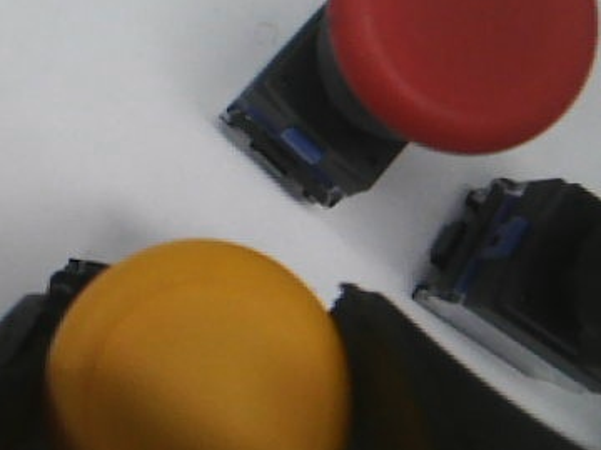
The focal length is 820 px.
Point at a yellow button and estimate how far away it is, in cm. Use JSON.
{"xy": [197, 382], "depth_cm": 9.8}
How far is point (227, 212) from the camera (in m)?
0.181
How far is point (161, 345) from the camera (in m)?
0.099
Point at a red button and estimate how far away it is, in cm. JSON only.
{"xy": [461, 7], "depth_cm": 11.3}
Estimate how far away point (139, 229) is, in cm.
17.8
